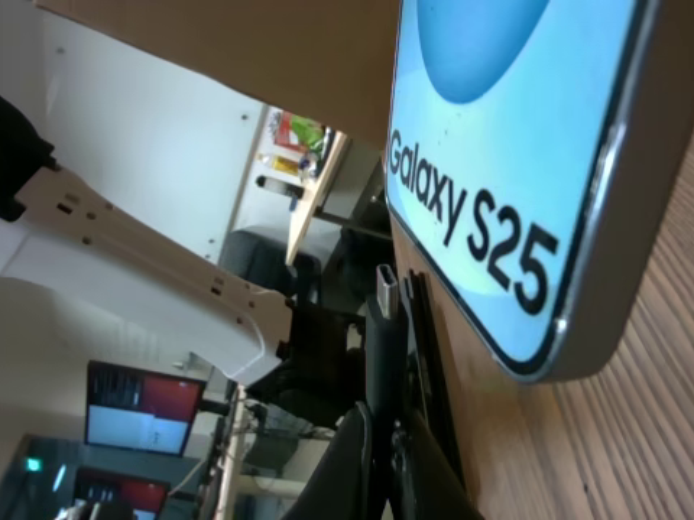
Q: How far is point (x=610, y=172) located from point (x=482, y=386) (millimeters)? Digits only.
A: 360
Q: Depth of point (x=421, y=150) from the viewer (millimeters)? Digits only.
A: 75
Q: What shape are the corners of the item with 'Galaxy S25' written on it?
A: Its corners are rounded.
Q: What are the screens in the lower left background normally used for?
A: Displaying a computer's output
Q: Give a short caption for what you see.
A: Gripper holding a cable plug beside a phone
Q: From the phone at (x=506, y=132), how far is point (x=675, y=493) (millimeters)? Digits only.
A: 234
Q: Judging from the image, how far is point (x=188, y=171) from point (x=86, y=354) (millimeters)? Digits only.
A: 1519
